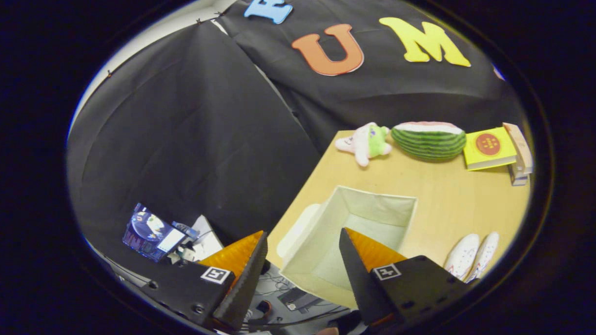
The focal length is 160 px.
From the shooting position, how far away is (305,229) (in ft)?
1.58

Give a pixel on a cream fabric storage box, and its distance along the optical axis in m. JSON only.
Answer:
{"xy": [372, 206], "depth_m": 0.340}

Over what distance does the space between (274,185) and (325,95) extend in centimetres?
70.8

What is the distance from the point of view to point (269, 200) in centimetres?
103.5

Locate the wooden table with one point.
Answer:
(445, 187)

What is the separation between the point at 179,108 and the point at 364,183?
92.3 centimetres

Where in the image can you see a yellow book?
(489, 148)

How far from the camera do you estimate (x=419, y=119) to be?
0.58 m

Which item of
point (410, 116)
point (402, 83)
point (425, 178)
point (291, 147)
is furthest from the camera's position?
point (291, 147)

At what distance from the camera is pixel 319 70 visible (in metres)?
0.68

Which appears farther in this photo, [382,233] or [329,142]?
[329,142]

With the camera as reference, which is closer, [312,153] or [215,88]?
[215,88]

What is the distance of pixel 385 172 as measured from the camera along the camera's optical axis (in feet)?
1.72

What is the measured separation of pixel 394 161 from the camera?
0.54 m

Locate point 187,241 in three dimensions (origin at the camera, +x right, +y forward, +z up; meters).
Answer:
(-0.619, 0.643, -0.462)

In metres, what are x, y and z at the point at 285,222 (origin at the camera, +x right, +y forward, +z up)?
(-0.044, 0.542, -0.226)

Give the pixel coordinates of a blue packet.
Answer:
(151,233)

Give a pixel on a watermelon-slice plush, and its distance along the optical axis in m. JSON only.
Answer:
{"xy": [428, 138], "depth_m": 0.377}

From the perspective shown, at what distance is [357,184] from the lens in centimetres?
54.4

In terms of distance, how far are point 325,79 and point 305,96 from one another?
192mm

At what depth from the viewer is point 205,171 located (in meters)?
0.76

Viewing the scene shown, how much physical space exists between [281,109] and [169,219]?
1.02 m
